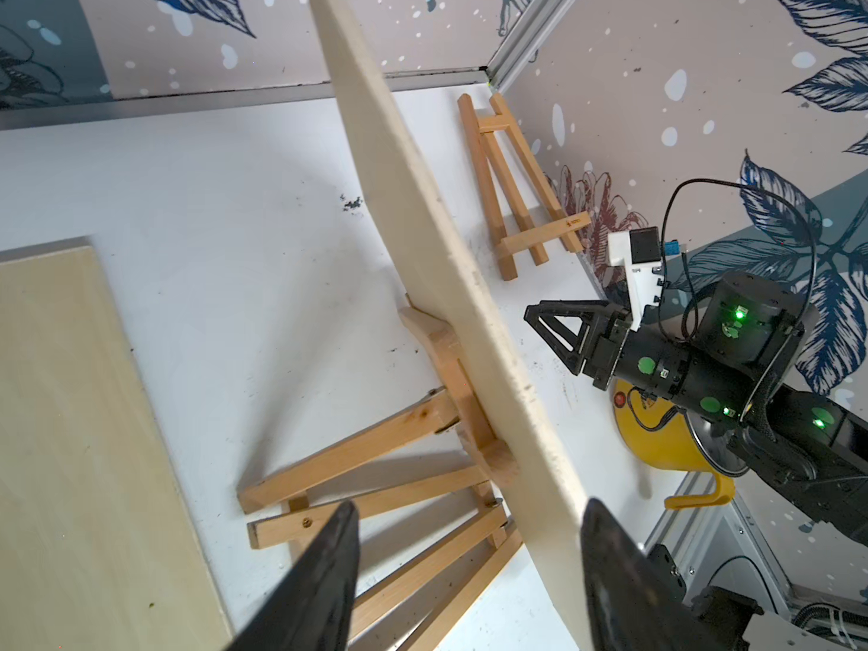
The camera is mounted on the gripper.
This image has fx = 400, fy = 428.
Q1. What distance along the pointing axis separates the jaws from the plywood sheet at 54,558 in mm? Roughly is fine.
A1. 100 mm from the fingertips.

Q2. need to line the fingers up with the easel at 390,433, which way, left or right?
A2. The answer is left.

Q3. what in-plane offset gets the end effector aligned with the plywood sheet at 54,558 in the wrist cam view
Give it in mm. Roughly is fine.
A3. I'd say 277 mm left and 183 mm down.

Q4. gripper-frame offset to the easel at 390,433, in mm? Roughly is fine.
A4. Go 52 mm left, 110 mm down and 134 mm forward.

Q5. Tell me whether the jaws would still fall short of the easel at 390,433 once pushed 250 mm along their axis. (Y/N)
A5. N

